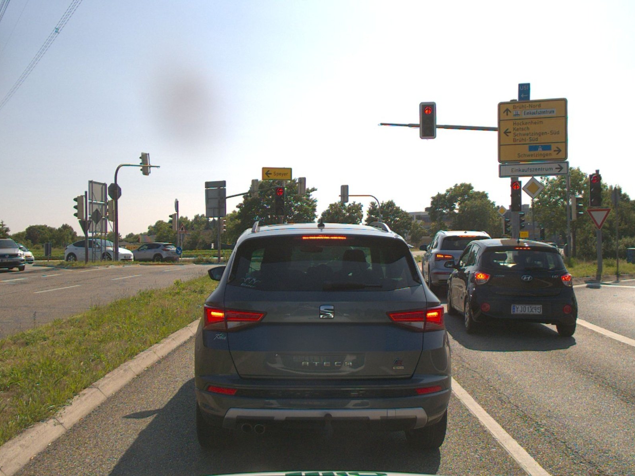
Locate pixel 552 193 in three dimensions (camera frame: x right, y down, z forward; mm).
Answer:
(24079, -4337, 66224)

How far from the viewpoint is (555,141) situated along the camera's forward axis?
24272mm

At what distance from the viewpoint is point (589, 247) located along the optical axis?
67325mm

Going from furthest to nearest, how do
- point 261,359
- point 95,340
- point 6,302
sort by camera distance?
point 6,302 → point 95,340 → point 261,359

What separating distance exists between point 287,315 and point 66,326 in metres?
6.65

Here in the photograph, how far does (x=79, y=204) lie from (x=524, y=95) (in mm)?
21630

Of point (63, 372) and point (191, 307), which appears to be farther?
point (191, 307)

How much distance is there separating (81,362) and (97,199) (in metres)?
29.5

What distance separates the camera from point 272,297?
399cm

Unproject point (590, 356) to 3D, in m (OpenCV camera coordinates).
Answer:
(3.57, 1.47, 8.47)

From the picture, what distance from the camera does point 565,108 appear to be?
2420cm

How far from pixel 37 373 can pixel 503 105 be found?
22.1m

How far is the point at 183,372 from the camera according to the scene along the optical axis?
282 inches

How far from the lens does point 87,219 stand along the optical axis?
3232 centimetres

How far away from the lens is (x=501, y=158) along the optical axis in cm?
2488

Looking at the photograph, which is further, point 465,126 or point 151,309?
point 465,126

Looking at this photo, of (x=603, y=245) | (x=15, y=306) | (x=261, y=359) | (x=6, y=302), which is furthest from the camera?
(x=603, y=245)

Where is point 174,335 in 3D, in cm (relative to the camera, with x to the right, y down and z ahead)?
(-206, 134, 918)

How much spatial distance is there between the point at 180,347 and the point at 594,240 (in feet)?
225

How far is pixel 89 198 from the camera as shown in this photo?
110 feet

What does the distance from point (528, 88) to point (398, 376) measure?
23.0 meters

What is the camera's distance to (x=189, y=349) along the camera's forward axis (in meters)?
8.64

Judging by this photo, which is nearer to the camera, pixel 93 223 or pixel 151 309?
pixel 151 309
